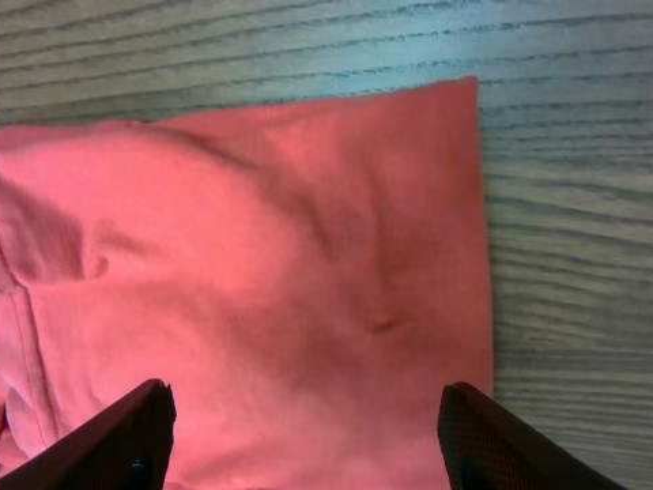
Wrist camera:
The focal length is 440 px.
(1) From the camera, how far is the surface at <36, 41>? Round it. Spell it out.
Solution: eighteen centimetres
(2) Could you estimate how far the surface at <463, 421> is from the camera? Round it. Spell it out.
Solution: eight centimetres
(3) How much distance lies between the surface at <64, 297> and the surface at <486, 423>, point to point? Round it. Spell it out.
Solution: twenty centimetres
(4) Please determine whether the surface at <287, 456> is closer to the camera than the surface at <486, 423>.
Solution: no
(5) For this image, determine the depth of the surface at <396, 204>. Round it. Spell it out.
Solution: seventeen centimetres
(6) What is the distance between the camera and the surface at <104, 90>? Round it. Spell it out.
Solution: eighteen centimetres
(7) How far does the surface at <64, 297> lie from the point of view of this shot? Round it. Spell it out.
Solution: twenty centimetres
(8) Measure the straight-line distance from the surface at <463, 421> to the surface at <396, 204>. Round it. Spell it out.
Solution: ten centimetres
